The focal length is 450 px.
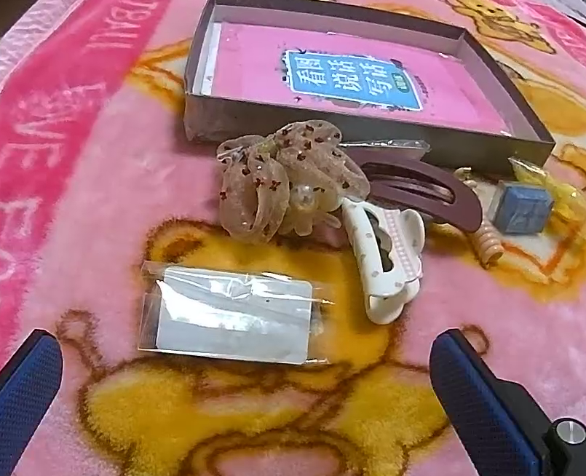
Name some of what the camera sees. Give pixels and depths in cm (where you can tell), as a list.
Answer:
- shallow box (237, 118): 29.5 cm
- sheer brown scrunchie (281, 180): 22.7 cm
- small blue box (523, 209): 28.7 cm
- maroon hair clip (419, 191): 26.4 cm
- clear packet (230, 311)

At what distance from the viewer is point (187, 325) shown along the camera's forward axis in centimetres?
19.5

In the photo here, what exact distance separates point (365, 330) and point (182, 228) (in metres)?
0.117

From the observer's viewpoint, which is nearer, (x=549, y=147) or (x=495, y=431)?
(x=495, y=431)

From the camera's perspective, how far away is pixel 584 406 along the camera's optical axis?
22.0 cm

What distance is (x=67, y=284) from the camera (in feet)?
0.708

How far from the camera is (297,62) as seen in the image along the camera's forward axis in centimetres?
40.6

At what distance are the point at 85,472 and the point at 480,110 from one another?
0.436 m

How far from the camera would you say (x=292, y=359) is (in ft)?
0.672

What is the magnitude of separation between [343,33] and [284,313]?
1.240ft

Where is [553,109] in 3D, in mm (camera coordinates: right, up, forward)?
(318, 147, 460)

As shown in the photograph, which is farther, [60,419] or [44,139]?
[44,139]

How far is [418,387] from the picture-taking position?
0.210 metres

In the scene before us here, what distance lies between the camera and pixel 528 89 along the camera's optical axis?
480 mm

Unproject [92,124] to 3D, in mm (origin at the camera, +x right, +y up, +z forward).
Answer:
(-149, 85, 305)

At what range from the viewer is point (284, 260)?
250mm

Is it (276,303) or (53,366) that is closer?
(53,366)

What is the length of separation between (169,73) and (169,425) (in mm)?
300
